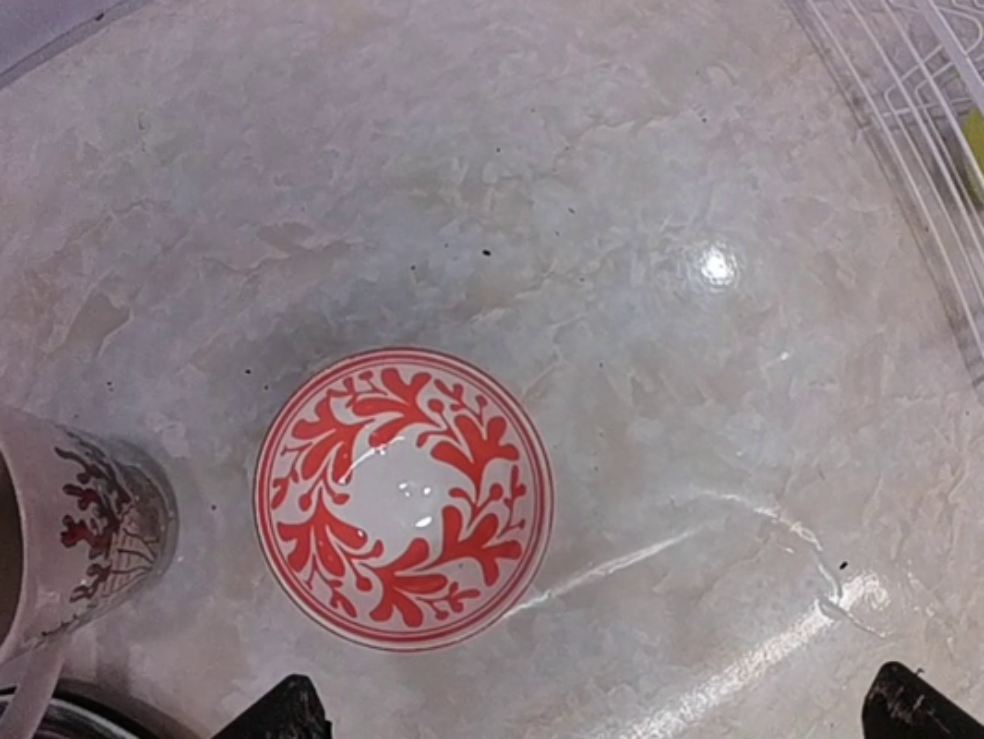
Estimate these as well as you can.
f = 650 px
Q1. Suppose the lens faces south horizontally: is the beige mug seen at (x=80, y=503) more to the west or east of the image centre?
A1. east

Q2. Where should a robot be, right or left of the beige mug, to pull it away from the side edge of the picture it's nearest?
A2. right

